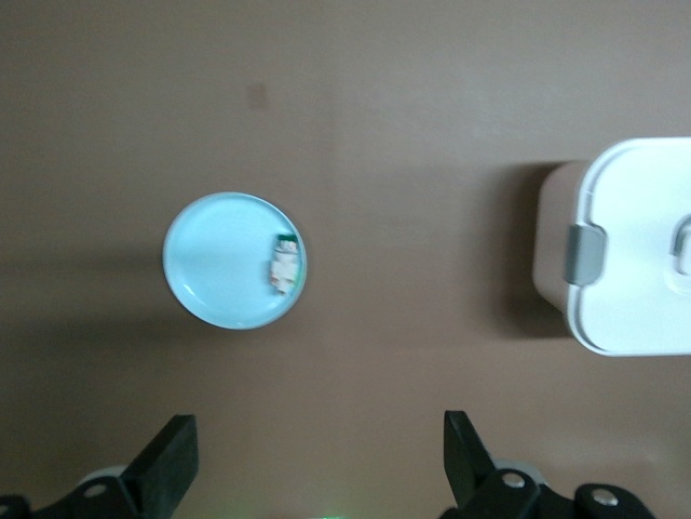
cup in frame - no
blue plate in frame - yes
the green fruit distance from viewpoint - not in view
